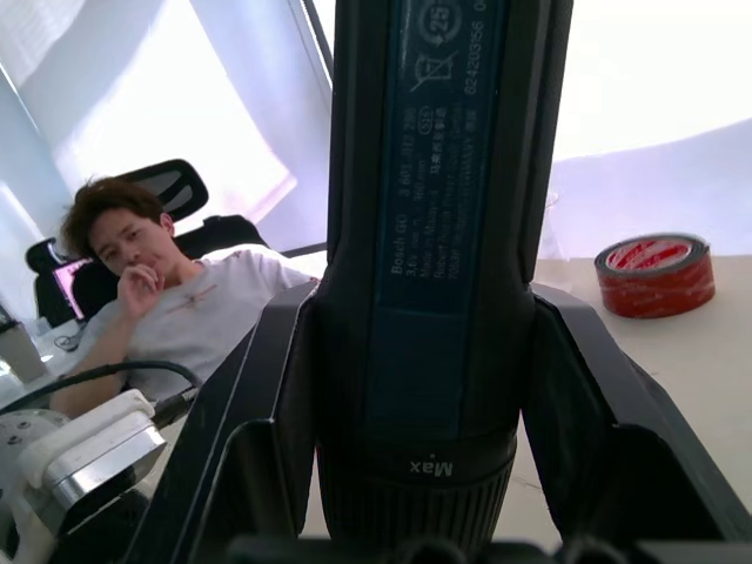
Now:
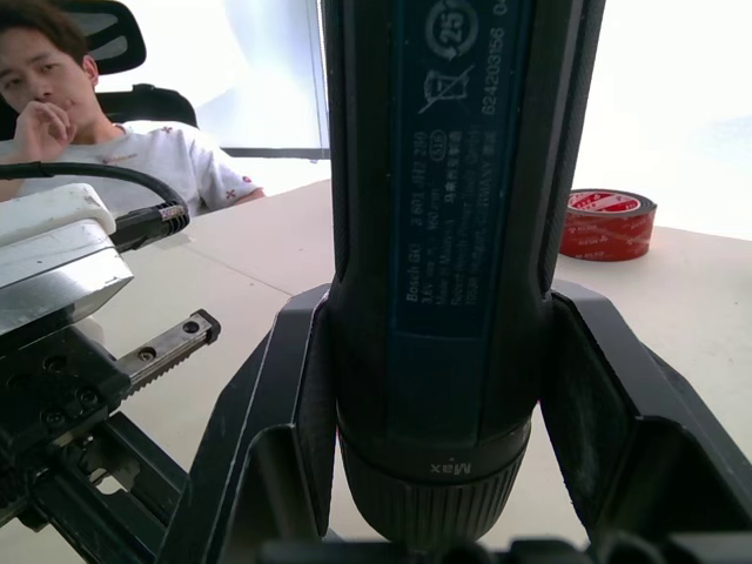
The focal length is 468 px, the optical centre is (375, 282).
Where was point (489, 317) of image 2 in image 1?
on the gripper
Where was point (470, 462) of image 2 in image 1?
on the gripper
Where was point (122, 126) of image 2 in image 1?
[200, 260]
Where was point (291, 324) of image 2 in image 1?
on the gripper
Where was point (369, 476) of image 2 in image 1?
on the gripper
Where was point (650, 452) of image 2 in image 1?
on the gripper
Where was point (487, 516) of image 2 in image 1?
on the gripper
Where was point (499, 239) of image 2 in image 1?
on the gripper
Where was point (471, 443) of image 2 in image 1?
on the gripper
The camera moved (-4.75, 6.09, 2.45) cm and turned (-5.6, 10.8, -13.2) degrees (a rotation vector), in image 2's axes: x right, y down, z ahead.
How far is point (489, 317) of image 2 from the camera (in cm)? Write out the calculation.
Match in image 1: it moves with the camera, so can't triangulate
Depth ~ 6.6 cm
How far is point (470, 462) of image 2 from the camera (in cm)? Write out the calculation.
Match in image 1: it moves with the camera, so can't triangulate
Depth ~ 7.8 cm
